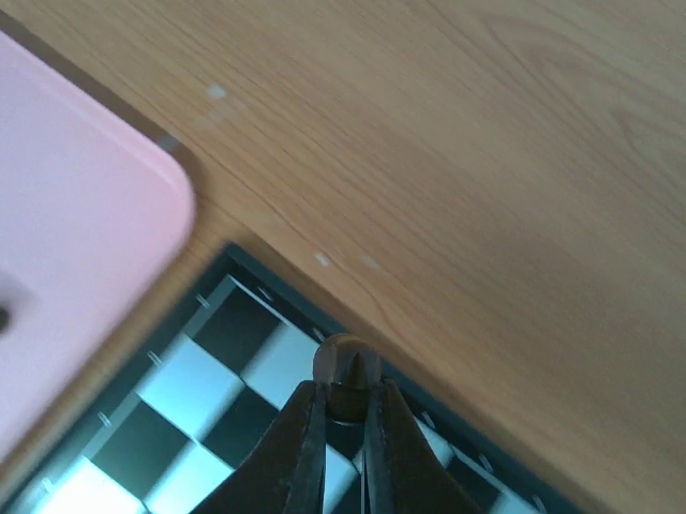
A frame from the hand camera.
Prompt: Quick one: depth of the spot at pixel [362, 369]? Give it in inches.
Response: 3.6 in

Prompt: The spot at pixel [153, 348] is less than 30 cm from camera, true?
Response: yes

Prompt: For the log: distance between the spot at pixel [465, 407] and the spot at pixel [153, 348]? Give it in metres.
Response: 0.153 m

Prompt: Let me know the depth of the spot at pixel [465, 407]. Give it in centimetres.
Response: 21.2 cm

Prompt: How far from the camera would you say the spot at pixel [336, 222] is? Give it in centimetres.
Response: 22.0 cm

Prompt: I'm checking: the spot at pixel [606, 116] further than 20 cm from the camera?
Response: yes

